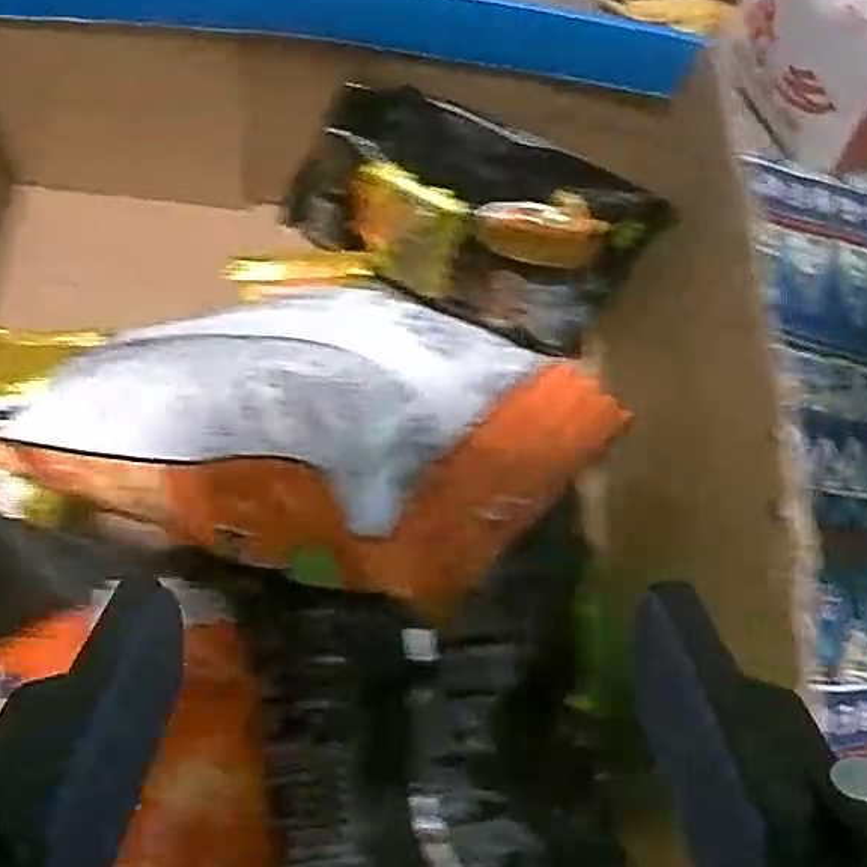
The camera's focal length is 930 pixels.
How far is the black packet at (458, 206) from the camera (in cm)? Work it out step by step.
Physical size ≈ 9.6 cm
Endpoints: (317, 140), (619, 283)
Size in the image = √((619 − 317)² + (283 − 140)²) = 334 px
Depth = focal length × physical size ÷ size in the image = 930 × 9.6 ÷ 334 = 26.7 cm
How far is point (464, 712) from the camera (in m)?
0.180
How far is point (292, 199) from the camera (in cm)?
30.7
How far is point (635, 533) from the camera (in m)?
0.260
